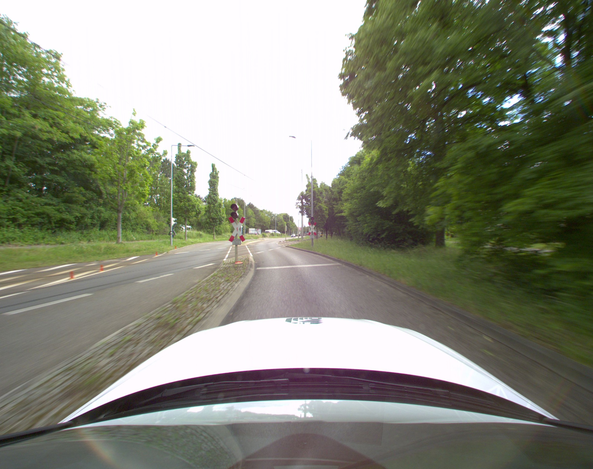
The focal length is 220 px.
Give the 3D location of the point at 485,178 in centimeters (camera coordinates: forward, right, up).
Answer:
(457, 381, 111)

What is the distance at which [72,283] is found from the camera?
24.3 ft

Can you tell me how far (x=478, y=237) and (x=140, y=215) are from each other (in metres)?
31.2

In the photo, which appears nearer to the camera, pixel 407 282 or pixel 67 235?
pixel 407 282

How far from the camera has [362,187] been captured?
16.7 meters

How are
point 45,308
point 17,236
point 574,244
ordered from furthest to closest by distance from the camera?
point 17,236
point 45,308
point 574,244

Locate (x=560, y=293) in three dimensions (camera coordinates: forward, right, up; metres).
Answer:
(3.21, 3.76, -0.87)

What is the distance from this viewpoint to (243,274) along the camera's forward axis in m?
7.90

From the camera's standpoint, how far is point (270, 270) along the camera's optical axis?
30.6ft

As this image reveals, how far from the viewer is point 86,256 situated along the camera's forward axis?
43.3ft

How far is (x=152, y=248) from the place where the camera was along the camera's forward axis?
18327 mm

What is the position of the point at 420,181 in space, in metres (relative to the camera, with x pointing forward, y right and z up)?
(9.73, 5.25, 2.25)

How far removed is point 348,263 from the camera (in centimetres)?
1031

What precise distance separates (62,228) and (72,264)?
35.6ft

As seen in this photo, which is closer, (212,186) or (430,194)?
(430,194)

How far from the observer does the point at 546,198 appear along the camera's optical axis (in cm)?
296

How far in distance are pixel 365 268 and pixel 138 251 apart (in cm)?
1649

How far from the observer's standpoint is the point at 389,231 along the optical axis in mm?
16478

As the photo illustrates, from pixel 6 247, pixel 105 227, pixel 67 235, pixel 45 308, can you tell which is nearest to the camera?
pixel 45 308

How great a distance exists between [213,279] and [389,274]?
5.44m

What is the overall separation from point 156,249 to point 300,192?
16.7 metres

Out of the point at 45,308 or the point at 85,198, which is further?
the point at 85,198

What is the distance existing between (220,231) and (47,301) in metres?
46.9
